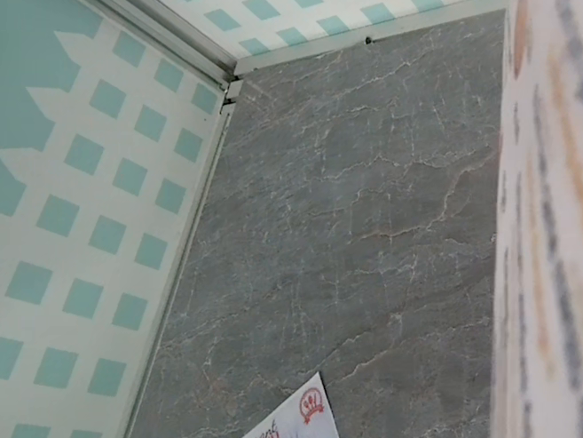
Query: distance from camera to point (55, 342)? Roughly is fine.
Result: 67 cm
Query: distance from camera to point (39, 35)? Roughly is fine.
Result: 66 cm
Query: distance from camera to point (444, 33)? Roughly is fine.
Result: 52 cm
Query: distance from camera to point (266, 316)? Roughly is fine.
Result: 55 cm
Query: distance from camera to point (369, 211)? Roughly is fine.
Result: 51 cm
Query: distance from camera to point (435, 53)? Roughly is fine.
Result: 52 cm
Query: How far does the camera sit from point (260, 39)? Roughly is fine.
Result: 72 cm
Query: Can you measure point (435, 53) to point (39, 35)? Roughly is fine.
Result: 38 cm
